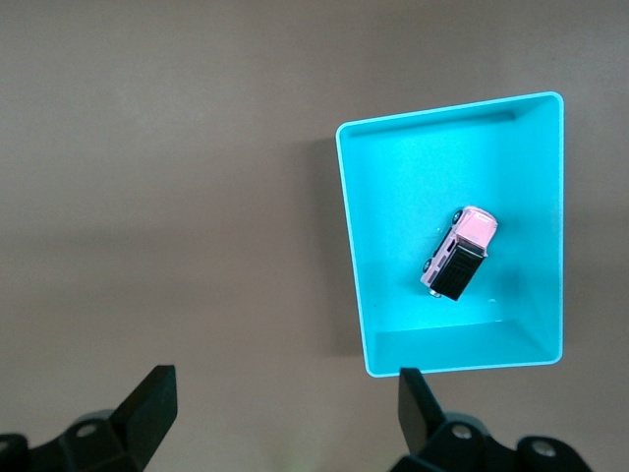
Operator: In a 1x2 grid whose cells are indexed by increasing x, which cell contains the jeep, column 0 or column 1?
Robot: column 1
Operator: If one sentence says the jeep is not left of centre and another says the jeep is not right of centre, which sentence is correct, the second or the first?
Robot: the first
